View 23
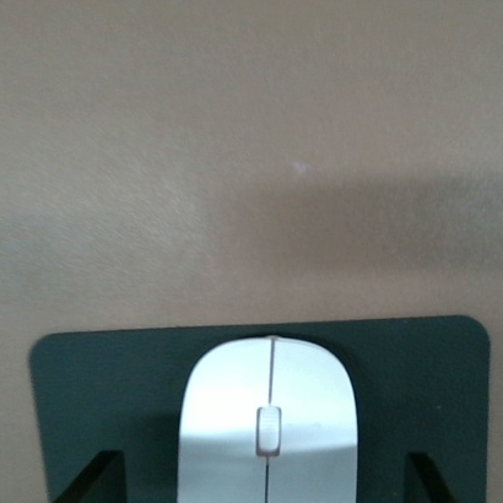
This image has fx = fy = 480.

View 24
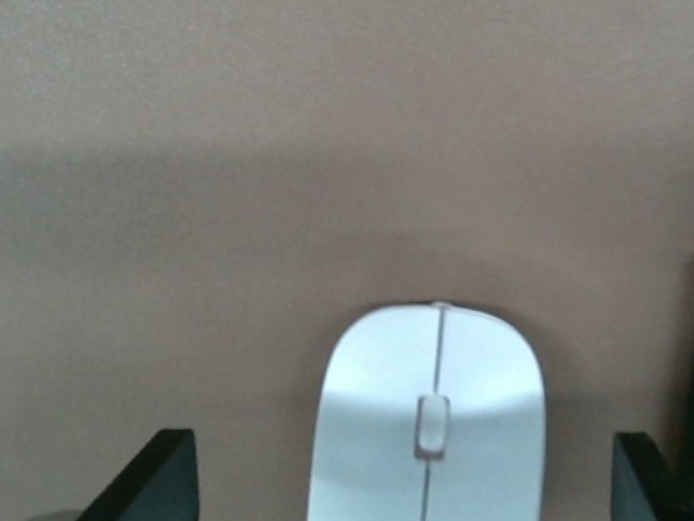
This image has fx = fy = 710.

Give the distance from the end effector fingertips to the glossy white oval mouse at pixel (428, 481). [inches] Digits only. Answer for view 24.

0.3

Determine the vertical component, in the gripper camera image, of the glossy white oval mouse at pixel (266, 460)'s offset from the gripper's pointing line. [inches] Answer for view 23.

0.5 up

